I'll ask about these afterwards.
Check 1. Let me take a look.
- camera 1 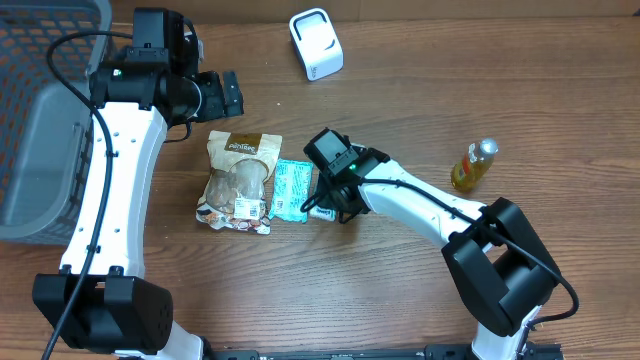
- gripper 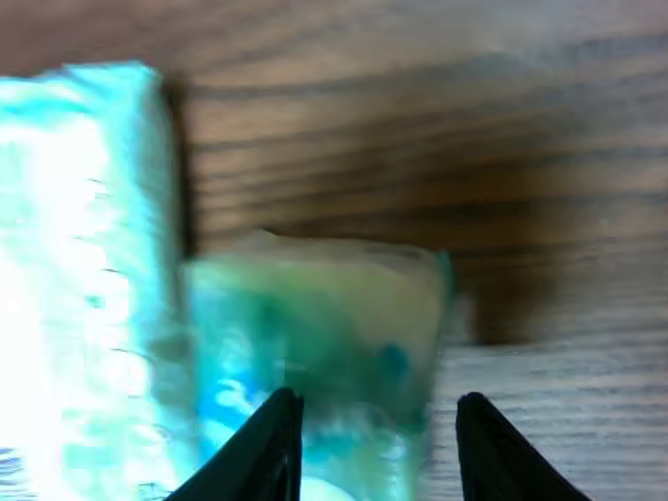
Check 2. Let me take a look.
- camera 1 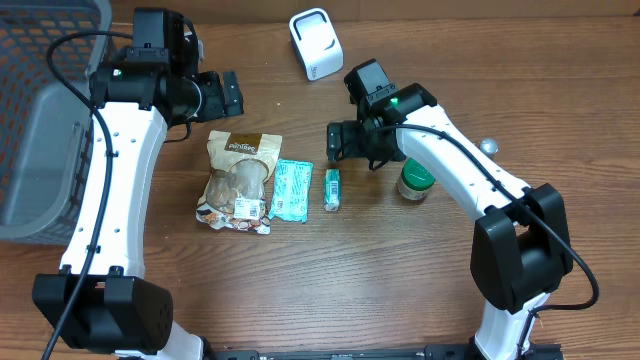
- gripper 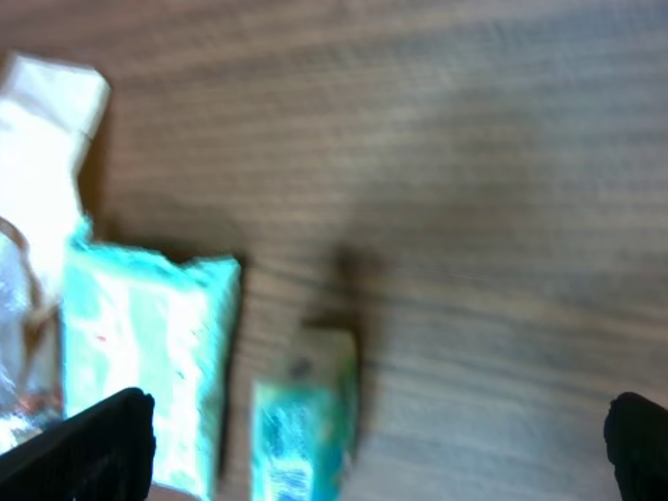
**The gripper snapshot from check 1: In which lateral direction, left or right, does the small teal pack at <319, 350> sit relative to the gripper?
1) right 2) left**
2)

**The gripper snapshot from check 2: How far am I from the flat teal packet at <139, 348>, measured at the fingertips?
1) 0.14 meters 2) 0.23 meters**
1)

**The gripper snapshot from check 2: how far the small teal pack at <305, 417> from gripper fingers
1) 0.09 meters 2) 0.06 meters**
2)

